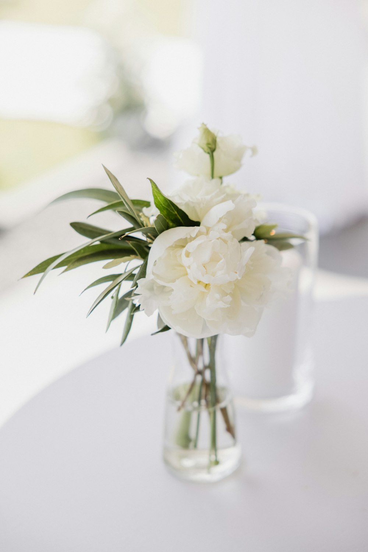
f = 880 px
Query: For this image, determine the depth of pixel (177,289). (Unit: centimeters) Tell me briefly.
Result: Looking through the camera, pixel (177,289) is about 62.8 centimetres away.
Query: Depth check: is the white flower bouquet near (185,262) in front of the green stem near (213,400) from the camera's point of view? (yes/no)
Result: yes
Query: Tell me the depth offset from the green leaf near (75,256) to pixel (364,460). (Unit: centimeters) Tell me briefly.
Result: From the camera, pixel (364,460) is more distant than the green leaf near (75,256) by 10.2 centimetres.
